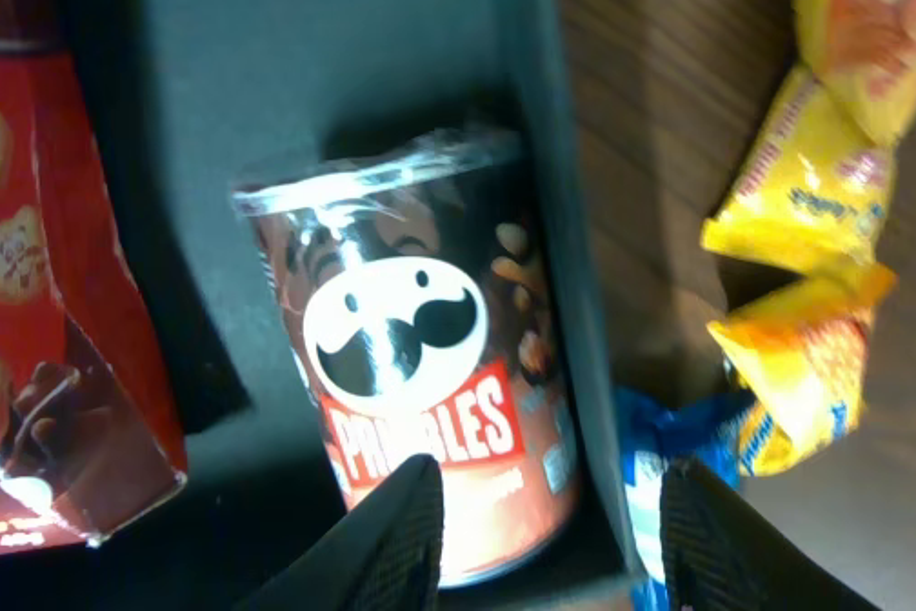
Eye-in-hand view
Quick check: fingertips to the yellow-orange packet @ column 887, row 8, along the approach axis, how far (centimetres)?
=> Approximately 11.7 centimetres.
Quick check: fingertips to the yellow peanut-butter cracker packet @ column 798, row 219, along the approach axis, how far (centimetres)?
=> Approximately 11.1 centimetres.
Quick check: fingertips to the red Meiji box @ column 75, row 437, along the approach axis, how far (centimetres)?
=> Approximately 4.2 centimetres.
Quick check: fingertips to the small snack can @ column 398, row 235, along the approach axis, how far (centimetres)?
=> Approximately 4.4 centimetres.
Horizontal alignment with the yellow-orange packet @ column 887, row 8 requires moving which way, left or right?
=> Right for the yellow-orange packet @ column 887, row 8.
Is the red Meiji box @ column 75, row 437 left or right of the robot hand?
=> Pretty sure it's left.
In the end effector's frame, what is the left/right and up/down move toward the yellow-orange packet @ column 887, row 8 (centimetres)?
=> Shift 9.9 centimetres to the right and 7.3 centimetres up.
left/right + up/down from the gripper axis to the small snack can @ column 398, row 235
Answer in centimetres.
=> In the end effector's frame, pointing the fingers straight at the small snack can @ column 398, row 235 calls for a shift of 3.1 centimetres to the left and 2.9 centimetres up.
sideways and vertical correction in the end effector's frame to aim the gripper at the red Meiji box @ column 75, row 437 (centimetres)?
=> To line the gripper up with the red Meiji box @ column 75, row 437 in its own frame, it should move 11.6 centimetres to the left and 2.4 centimetres down.
